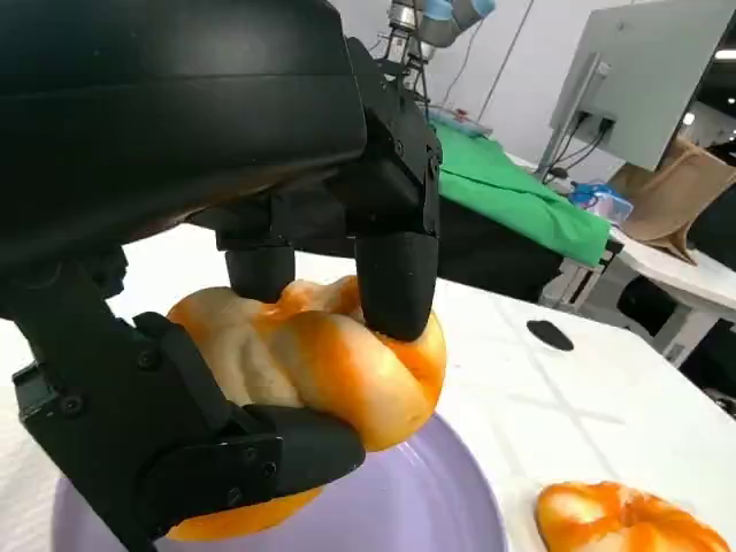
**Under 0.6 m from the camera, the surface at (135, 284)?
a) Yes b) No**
a)

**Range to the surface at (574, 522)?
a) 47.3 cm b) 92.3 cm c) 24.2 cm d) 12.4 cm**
c)

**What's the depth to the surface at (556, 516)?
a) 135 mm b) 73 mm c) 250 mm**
c)

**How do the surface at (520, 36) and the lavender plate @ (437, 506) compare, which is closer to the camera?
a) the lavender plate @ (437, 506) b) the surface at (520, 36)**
a)

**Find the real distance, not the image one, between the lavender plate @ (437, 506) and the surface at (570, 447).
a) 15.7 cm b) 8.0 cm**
a)

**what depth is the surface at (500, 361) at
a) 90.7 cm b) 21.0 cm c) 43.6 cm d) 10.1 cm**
c)

